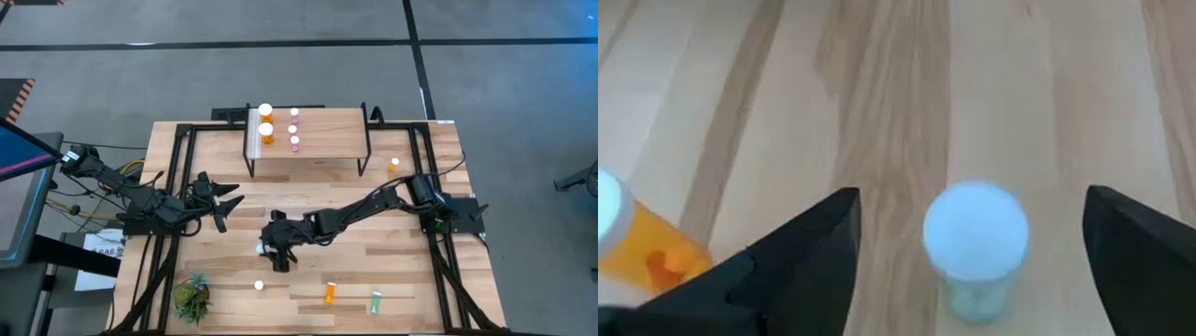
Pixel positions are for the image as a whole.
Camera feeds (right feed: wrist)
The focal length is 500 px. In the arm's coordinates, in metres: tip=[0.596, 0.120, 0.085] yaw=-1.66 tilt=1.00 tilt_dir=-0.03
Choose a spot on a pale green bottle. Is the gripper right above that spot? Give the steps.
Pale green bottle: at (975, 248)
Going straight down, the gripper lands at: (979, 239)
Gap right in the image ≈ -0.001 m
Gap up in the image ≈ -0.002 m
Image right, in the arm's axes = (cos(yaw), sin(yaw)) = (cos(-1.66), sin(-1.66)) = (-0.089, -0.996)
Image up, in the arm's axes = (-sin(yaw), cos(yaw)) = (0.996, -0.089)
Move = gap right × image right + gap up × image up = -0.001 × (-0.089, -0.996) + (-0.002) × (0.996, -0.089) = (-0.002, 0.001) m
Goal = tip + move = (0.596, 0.120) + (-0.002, 0.001) = (0.594, 0.121) m
Length of the move = √((-0.002)² + 0.001²) = 0.002 m
Lined up (within 0.02 m)? 0.002 < 0.02, so yes
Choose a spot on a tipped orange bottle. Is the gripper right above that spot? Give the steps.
Tipped orange bottle: at (603, 234)
Going straight down, the gripper lands at: (979, 239)
Gap right in the image ≈ -0.099 m
Gap up in the image ≈ 0.004 m
Image right, in the arm's axes = (cos(yaw), sin(yaw)) = (cos(-1.66), sin(-1.66)) = (-0.089, -0.996)
Image up, in the arm's axes = (-sin(yaw), cos(yaw)) = (0.996, -0.089)
Move = gap right × image right + gap up × image up = -0.099 × (-0.089, -0.996) + 0.004 × (0.996, -0.089) = (0.013, 0.098) m
Goal = tip + move = (0.596, 0.120) + (0.013, 0.098) = (0.609, 0.218) m
Length of the move = √(0.013² + 0.098²) = 0.099 m
Lined up (within 0.02 m)? 0.099 ≥ 0.02, so no
